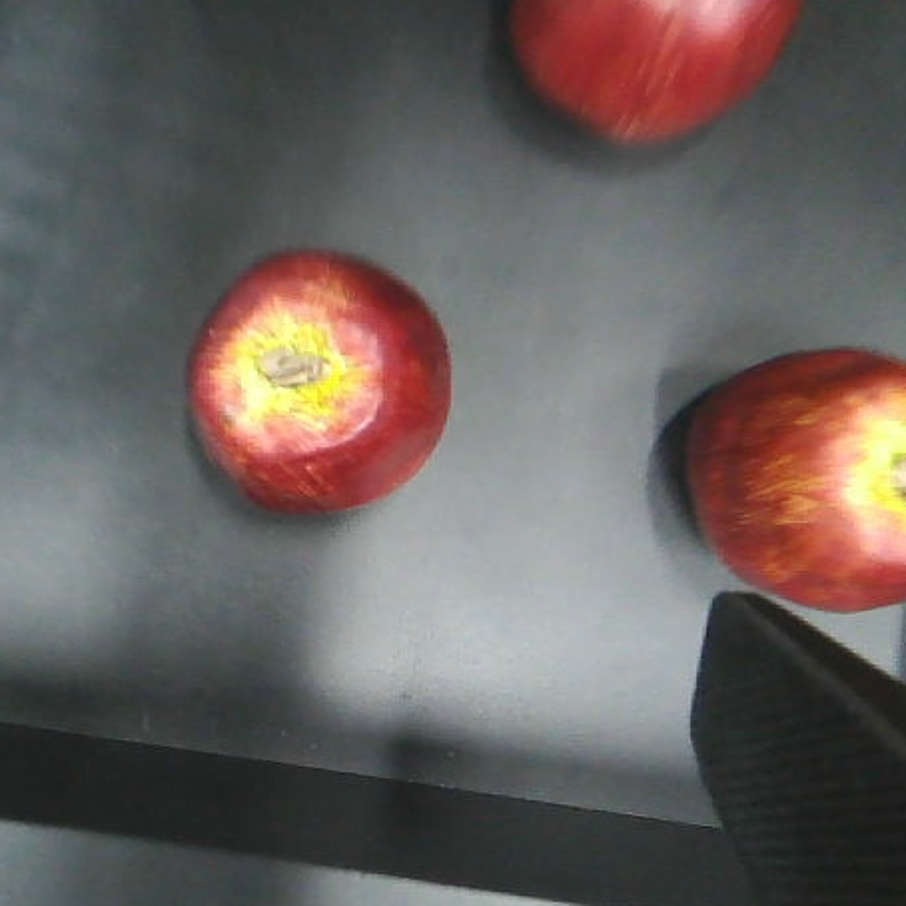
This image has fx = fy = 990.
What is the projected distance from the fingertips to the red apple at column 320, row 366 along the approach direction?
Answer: 134 mm
